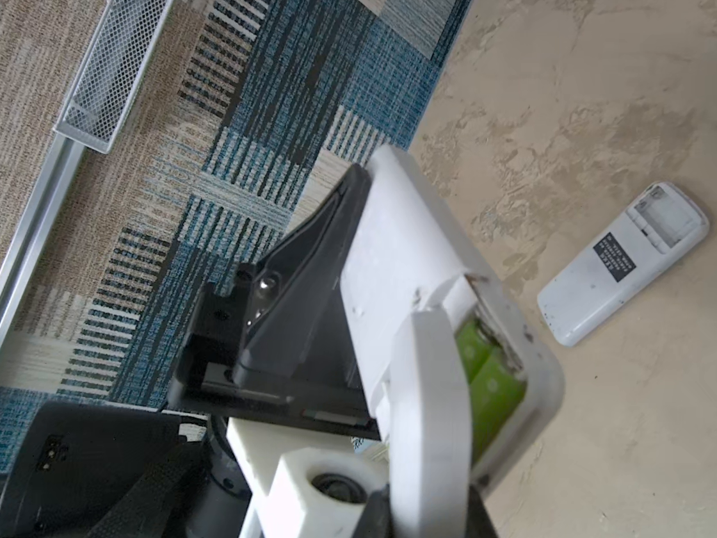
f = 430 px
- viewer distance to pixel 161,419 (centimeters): 23.0
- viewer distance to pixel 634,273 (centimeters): 28.4
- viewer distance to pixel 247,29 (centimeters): 63.5
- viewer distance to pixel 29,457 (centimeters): 21.2
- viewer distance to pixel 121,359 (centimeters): 70.7
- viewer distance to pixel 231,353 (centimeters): 19.4
